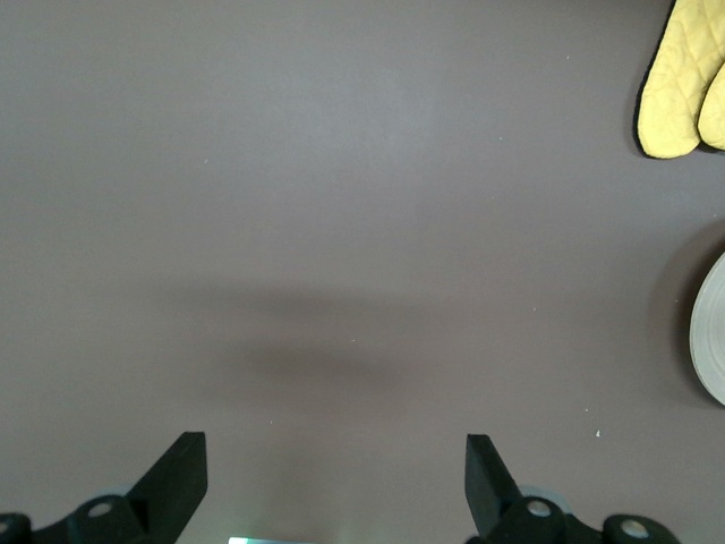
(1) Compared to point (287, 212), how much farther from the lens is point (543, 451)?
Solution: From the camera, point (543, 451) is more distant than point (287, 212) by 9.6 centimetres.
(2) Relative to the camera, is point (331, 41) nearer than point (480, 490)?
Solution: No
(3) What's the distance from my viewpoint to point (122, 450)?
Solution: The image puts point (122, 450) at a depth of 60.8 centimetres.
(4) Please tell me the depth of point (536, 41) as seen from the camera.
Solution: Point (536, 41) is at a depth of 54.1 centimetres.
(5) Does point (272, 172) sit beyond the 74 centimetres mark from the camera?
Solution: No
(6) Any idea how far point (287, 212) is from point (331, 41)?
Solution: The vector from point (287, 212) to point (331, 41) has a length of 21.2 centimetres.
